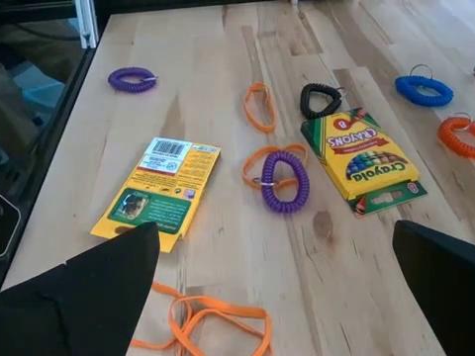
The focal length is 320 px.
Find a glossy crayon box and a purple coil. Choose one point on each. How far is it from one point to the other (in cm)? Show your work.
Glossy crayon box: pixel (372, 172), depth ≈ 28.1 cm
Purple coil: pixel (282, 207), depth ≈ 26.5 cm
Gap across the image ≈ 8.6 cm
Depth gap = 28.1 − 26.5 = 1.6 cm
Total distance = √(gap across the image² + depth gap²) = √(8.6² + 1.6²) = 8.7 cm
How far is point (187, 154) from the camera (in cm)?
30.3
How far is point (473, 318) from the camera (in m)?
0.074
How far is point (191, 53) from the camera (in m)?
0.440
